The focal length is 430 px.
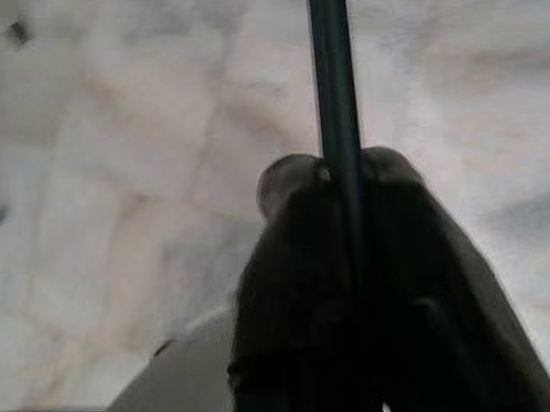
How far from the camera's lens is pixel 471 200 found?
1.928 ft

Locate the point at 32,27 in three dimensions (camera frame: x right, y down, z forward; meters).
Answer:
(-0.456, -0.337, 0.798)

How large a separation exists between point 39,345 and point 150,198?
1.095 feet

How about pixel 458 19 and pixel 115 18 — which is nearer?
pixel 458 19

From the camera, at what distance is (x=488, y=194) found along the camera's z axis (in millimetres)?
583

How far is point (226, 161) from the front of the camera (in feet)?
2.174

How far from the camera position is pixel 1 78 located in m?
0.816

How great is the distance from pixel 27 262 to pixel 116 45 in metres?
0.422

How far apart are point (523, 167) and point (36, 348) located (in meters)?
0.837

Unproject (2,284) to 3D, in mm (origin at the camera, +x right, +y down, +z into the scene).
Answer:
(-495, 143, 802)

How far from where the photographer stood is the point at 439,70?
0.597m

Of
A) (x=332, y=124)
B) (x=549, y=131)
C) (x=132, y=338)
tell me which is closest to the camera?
(x=332, y=124)

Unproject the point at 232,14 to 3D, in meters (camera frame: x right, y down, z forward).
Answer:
(-0.067, -0.306, 0.666)

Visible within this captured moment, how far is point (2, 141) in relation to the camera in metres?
0.817

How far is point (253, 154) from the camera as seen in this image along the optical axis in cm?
65.2

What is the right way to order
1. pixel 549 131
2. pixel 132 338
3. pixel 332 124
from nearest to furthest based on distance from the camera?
pixel 332 124
pixel 549 131
pixel 132 338

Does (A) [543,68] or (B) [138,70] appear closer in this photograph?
(A) [543,68]

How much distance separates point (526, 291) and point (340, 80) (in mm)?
607

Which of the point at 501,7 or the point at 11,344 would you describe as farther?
the point at 11,344

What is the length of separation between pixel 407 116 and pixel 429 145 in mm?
52

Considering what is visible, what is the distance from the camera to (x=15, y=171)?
809mm

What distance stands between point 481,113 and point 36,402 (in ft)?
2.822

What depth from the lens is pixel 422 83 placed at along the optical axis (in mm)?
601
